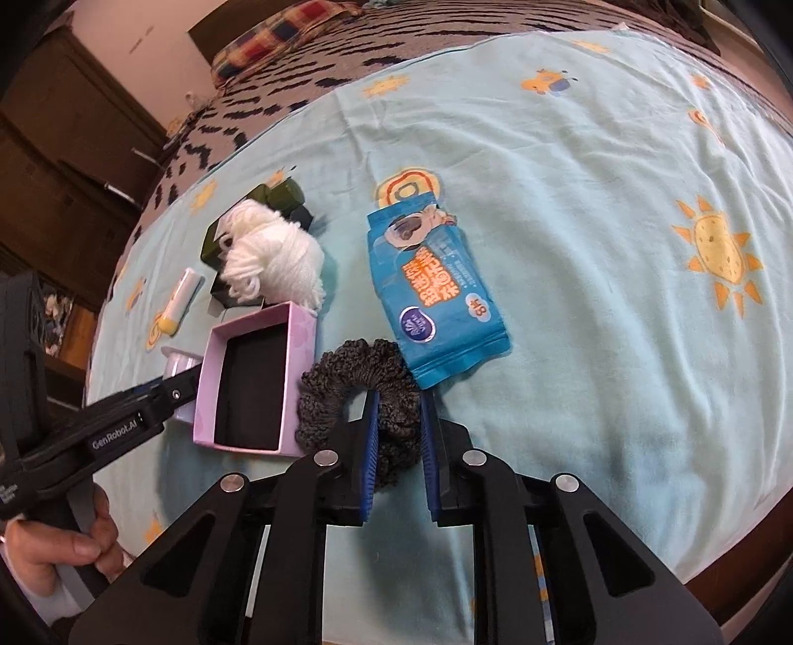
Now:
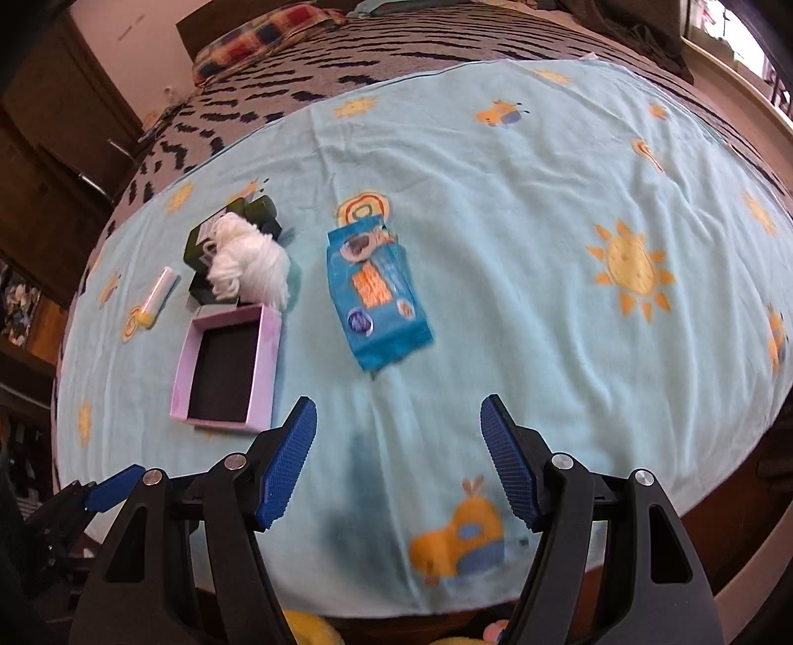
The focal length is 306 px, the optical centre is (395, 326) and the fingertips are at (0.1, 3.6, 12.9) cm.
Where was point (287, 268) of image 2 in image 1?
[320, 260]
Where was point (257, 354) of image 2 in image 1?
[288, 362]
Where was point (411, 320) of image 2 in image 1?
[485, 320]
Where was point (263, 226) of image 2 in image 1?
[291, 215]
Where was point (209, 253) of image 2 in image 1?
[226, 249]
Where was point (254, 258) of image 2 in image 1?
[278, 251]
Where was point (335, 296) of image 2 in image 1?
[382, 291]
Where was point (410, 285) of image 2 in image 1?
[479, 275]
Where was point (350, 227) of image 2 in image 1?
[394, 208]
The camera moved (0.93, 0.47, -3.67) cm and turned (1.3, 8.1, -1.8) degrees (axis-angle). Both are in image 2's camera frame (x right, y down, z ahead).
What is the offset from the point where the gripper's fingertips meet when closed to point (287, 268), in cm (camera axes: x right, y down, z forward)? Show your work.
In image 1: (320, 260)
Lens distortion: too large to triangulate
Depth ≈ 19.7 cm
Right of the camera ≈ -7.4 cm
Down from the camera ≈ -4.0 cm
From the fingertips = (right, down, depth) - fingertips = (-7.4, -4.0, 19.7) - (0.1, 3.6, 12.9) = (-7.5, -7.6, 6.8) cm
Between the fingers? no
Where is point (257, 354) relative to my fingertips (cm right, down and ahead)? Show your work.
In image 1: (288, 362)
Lens distortion: too large to triangulate
Depth ≈ 16.3 cm
Right of the camera ≈ -7.9 cm
Down from the camera ≈ 1.6 cm
From the fingertips = (right, down, depth) - fingertips = (-7.9, 1.6, 16.3) - (0.1, 3.6, 12.9) = (-8.0, -2.0, 3.4) cm
Between the fingers? no
